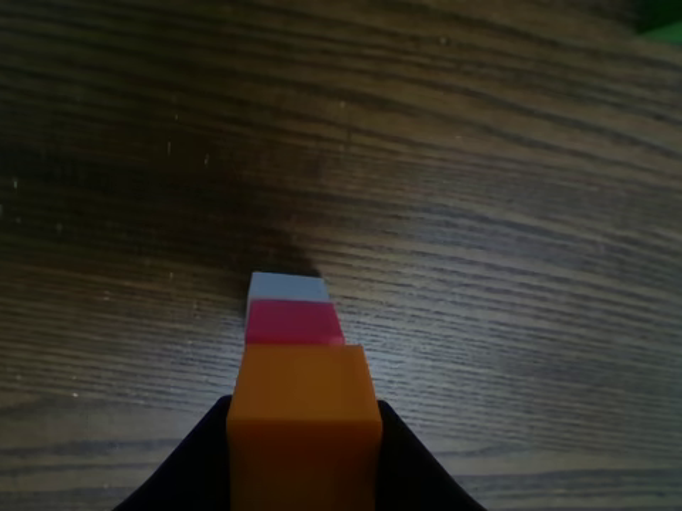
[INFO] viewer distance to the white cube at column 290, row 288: 14.5 centimetres
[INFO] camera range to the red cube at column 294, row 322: 11.5 centimetres
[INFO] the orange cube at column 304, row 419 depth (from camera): 7.6 centimetres
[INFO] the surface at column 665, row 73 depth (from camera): 17.0 centimetres
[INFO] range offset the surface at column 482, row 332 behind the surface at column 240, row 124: 2.9 centimetres
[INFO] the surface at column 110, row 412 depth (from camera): 16.8 centimetres
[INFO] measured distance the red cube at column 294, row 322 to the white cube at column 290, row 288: 3.1 centimetres
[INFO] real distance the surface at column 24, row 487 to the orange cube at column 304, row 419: 16.6 centimetres
